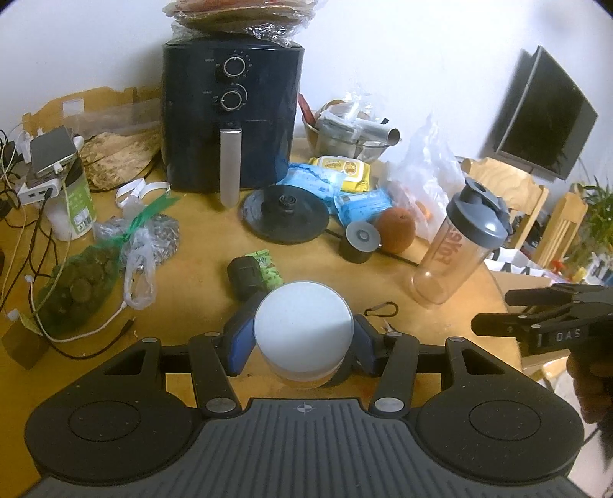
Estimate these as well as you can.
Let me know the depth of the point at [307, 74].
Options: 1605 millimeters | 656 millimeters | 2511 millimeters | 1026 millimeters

656 millimeters

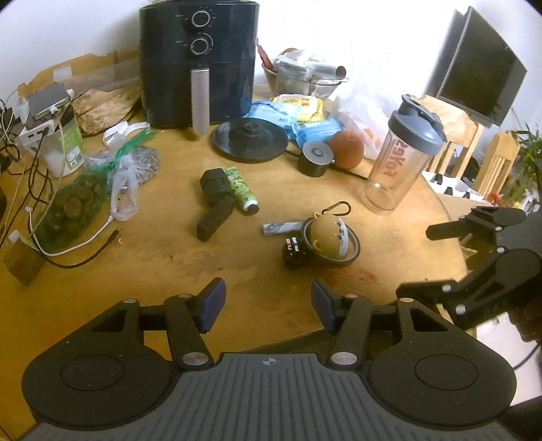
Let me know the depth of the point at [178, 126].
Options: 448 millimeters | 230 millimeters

448 millimeters

